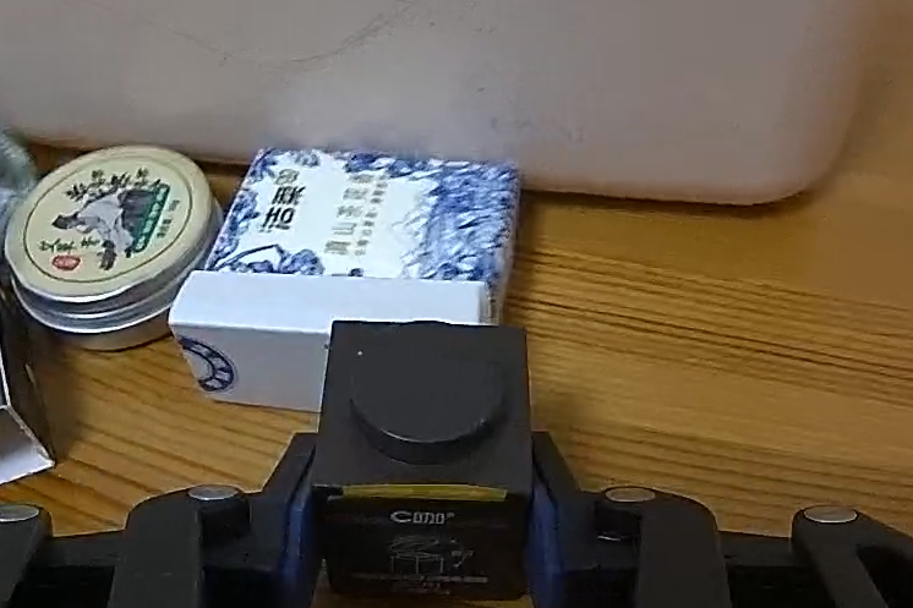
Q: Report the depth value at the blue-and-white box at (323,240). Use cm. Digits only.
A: 19.1
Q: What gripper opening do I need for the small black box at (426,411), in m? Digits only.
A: 0.028
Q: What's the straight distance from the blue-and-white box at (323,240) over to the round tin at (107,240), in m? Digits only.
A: 0.051
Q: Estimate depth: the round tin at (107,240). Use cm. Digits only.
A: 19.8
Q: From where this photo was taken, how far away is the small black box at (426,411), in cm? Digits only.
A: 11.6
